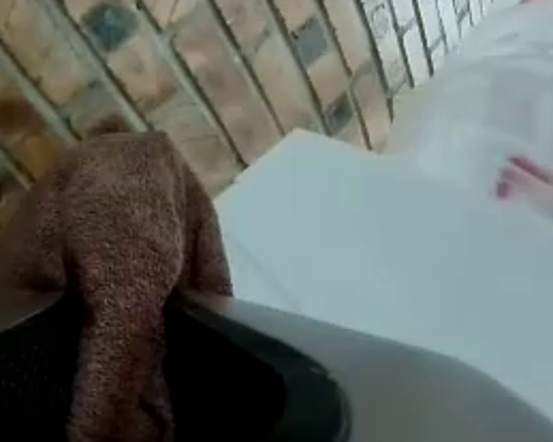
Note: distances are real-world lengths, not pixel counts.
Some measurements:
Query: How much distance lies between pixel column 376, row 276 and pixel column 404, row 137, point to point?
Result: Close to 13.2 centimetres.
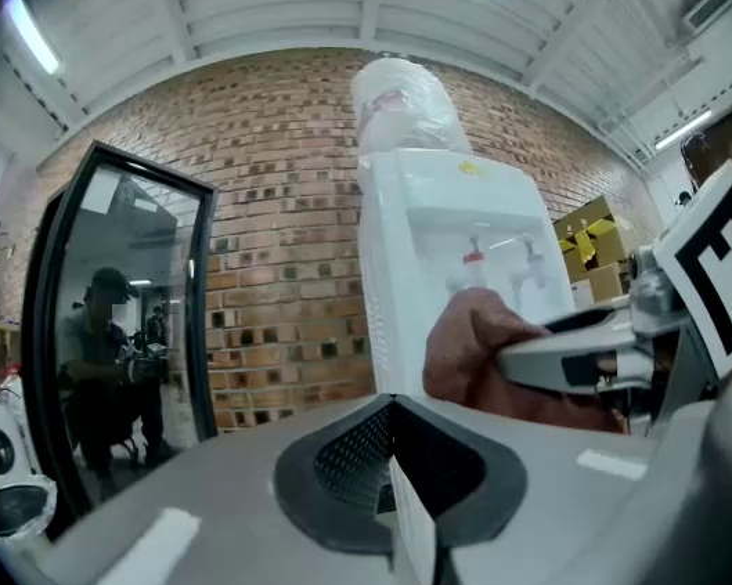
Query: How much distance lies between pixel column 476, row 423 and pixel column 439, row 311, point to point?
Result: Close to 17.9 centimetres.
